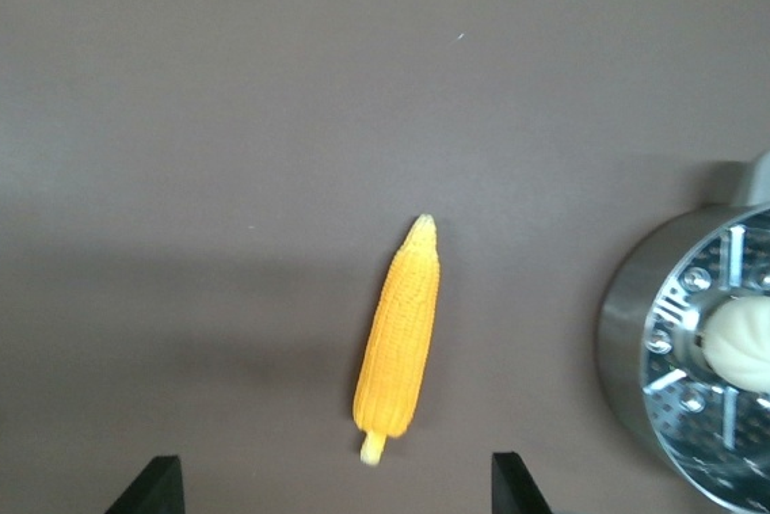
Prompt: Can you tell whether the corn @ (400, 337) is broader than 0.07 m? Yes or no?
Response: no

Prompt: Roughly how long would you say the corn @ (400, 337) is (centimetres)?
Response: 20.4 cm

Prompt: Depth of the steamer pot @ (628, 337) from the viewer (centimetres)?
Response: 38.4 cm

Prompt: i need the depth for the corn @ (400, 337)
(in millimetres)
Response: 397 mm

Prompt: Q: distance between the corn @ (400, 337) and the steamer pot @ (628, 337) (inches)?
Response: 6.6 in

